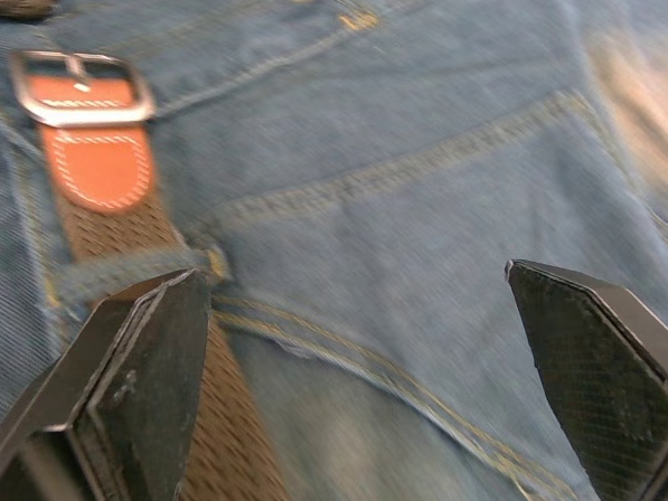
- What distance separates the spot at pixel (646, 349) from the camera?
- 6.3 cm
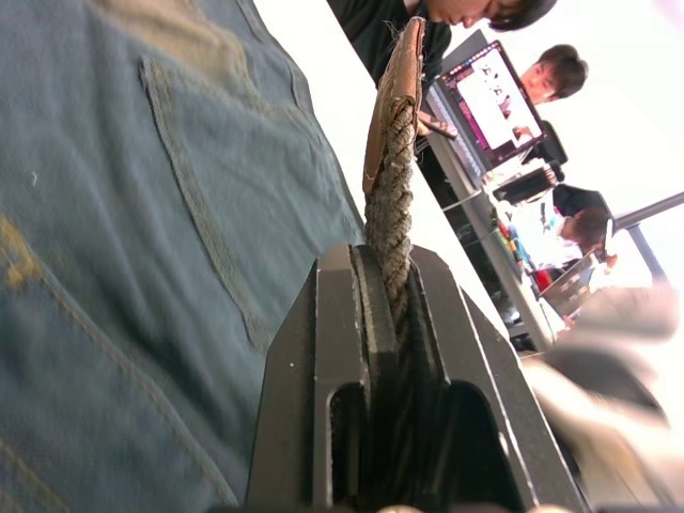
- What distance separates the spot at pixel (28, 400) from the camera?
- 10.7 cm
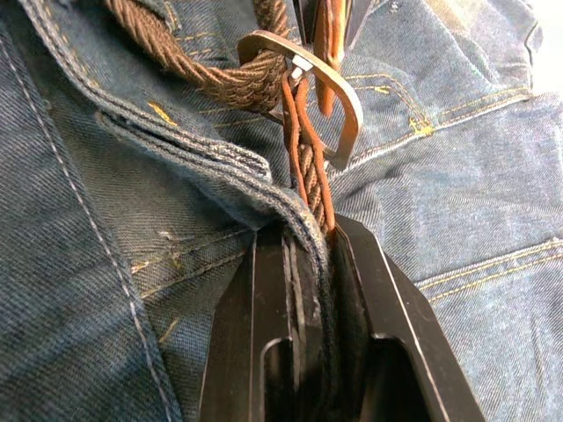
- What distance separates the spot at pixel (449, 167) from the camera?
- 18.8 cm
